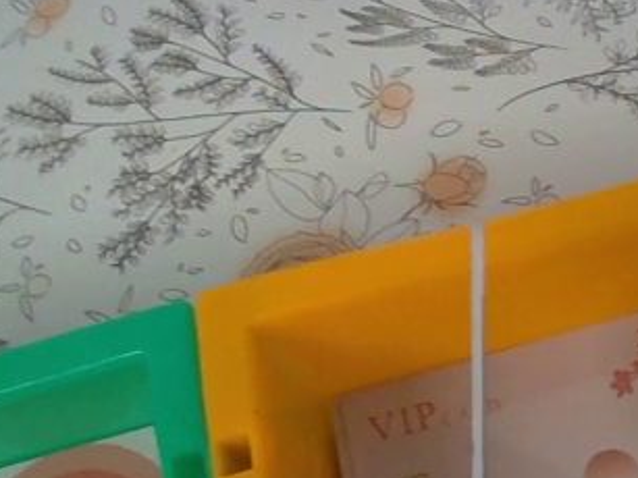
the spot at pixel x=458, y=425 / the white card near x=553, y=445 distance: 2.3 cm
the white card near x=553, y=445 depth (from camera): 19.7 cm
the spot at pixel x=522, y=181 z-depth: 26.2 cm
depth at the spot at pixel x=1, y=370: 18.8 cm
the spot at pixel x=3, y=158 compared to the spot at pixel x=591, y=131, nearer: the spot at pixel x=591, y=131
